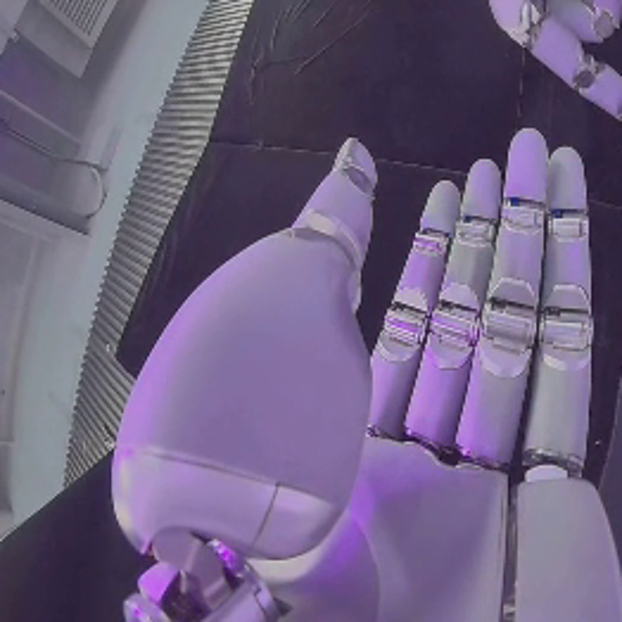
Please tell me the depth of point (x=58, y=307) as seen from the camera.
Around 132.5 cm.
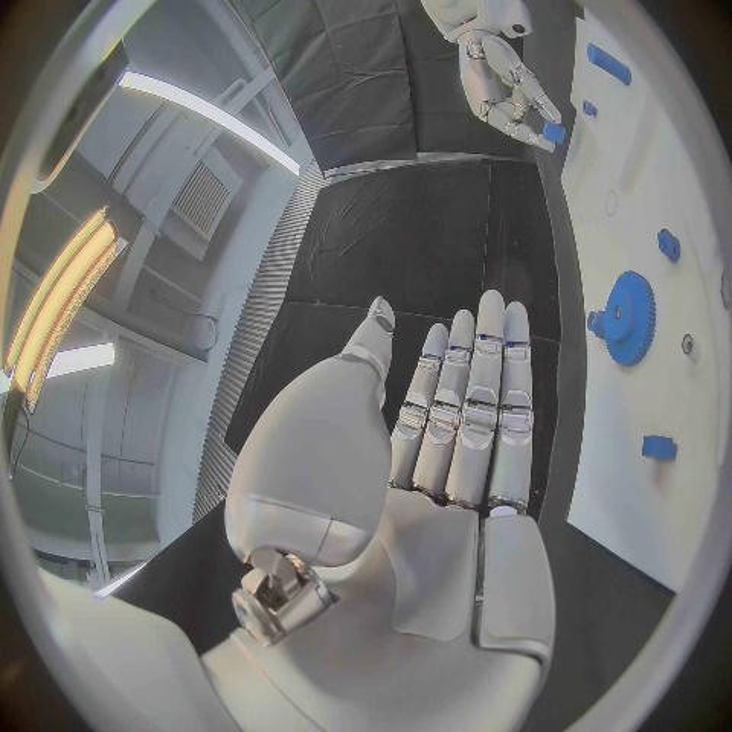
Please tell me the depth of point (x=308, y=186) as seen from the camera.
Around 130.2 cm.
